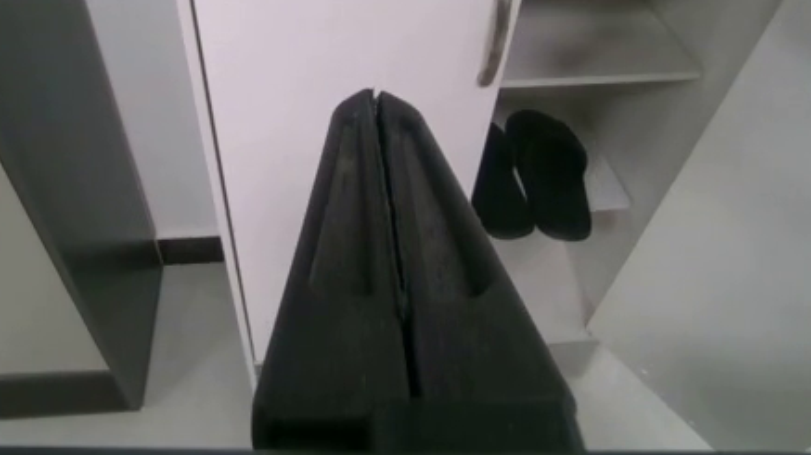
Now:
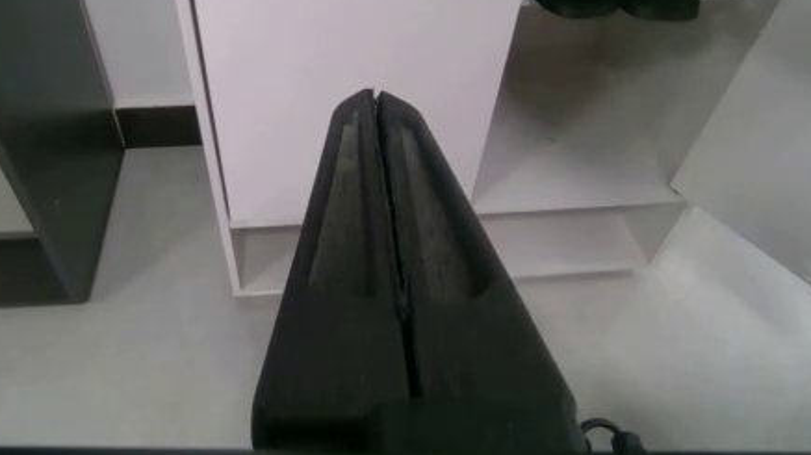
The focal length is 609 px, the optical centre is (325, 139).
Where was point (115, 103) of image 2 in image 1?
[157, 234]
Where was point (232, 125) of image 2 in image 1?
[258, 307]
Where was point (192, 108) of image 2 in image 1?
[218, 236]
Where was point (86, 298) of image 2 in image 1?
[140, 403]
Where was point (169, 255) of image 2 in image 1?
[203, 364]
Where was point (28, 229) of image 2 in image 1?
[105, 366]
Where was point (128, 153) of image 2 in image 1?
[166, 270]
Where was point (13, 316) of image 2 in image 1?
[86, 418]
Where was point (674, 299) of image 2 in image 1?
[595, 403]
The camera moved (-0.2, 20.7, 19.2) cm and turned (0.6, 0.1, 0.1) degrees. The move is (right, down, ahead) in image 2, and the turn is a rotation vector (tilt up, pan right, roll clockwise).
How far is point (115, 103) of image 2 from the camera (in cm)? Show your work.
Match in image 1: (157, 234)
Lens distortion: small
With the camera's turn undone = (157, 234) rotated by (-0.6, -0.1, -0.1) degrees = (156, 241)
Parallax in y = 241 - 103 = 138 px
Pixels from centre = 241 - 139 = 102 px
Depth = (focal length * move down - pixels from centre * move ahead) / parallax = (609 * 20.7 - 102 * 19.2) / 138 = (12606.3 - 1958.4) / 138 = 10647.9 / 138 = 77.2 cm
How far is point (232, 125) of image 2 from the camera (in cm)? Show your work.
Match in image 1: (258, 307)
Lens distortion: small
With the camera's turn undone = (258, 307) rotated by (-0.6, -0.1, -0.1) degrees = (257, 314)
Parallax in y = 314 - 125 = 189 px
Pixels from centre = 314 - 139 = 175 px
Depth = (focal length * move down - pixels from centre * move ahead) / parallax = (609 * 20.7 - 175 * 19.2) / 189 = (12606.3 - 3360) / 189 = 9246.3 / 189 = 48.9 cm
